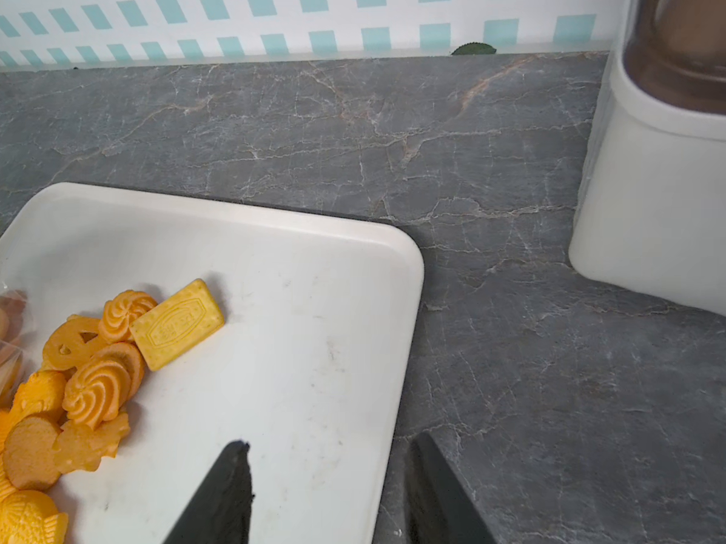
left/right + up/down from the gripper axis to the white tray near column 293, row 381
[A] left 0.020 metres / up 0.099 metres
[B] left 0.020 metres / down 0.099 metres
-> [B]
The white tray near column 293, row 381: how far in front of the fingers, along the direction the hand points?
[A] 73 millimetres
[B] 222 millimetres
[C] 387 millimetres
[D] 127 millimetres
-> [D]
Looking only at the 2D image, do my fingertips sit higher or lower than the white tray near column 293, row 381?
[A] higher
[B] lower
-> [B]
